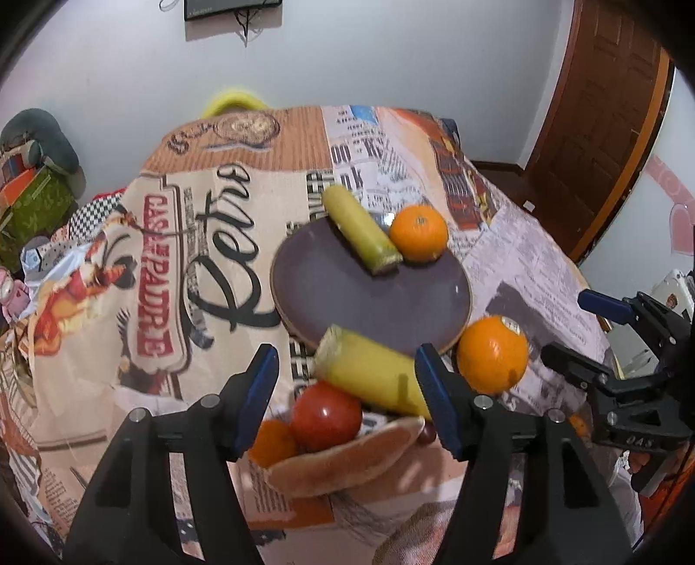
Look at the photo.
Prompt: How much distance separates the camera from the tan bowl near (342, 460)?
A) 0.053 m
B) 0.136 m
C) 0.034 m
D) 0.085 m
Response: B) 0.136 m

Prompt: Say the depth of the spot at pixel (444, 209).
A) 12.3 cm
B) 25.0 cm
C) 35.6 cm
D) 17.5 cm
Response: C) 35.6 cm

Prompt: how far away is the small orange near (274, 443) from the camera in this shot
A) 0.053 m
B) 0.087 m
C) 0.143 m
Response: C) 0.143 m

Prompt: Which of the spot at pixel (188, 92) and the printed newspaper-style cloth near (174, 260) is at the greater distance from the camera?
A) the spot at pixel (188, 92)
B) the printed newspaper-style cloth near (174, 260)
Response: A) the spot at pixel (188, 92)

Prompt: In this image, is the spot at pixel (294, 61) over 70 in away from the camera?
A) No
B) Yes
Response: A) No

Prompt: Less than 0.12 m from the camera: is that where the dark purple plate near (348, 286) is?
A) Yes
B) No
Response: B) No

